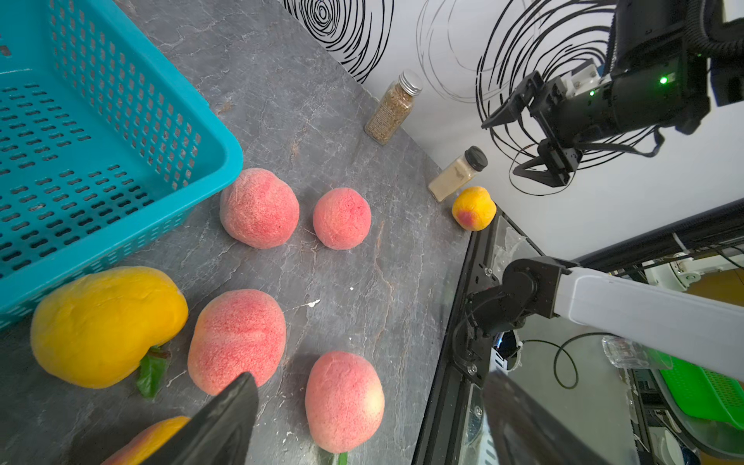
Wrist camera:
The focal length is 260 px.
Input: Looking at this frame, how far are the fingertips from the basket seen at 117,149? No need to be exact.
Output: It's 0.33 metres.
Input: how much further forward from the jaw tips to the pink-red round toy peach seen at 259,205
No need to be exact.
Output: About 0.17 metres along the axis.
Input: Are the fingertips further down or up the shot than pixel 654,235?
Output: The fingertips are further down in the shot.
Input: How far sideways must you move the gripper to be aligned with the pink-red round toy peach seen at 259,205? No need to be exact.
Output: I'd say 0.10 metres to the left.
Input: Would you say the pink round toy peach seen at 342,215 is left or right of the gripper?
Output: Going by the photo, left.
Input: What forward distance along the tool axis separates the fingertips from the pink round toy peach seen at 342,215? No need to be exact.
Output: Around 0.21 metres to go.
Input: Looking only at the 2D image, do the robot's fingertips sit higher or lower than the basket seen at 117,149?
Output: The robot's fingertips are lower in the 2D image.
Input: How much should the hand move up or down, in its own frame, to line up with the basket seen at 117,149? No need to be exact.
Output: The TCP, moving up or down in the gripper's own frame to center on the basket seen at 117,149, needs to go 0.04 metres up.
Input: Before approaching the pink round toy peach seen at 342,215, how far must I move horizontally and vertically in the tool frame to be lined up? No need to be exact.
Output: Go 0.03 metres to the left and 0.03 metres down.
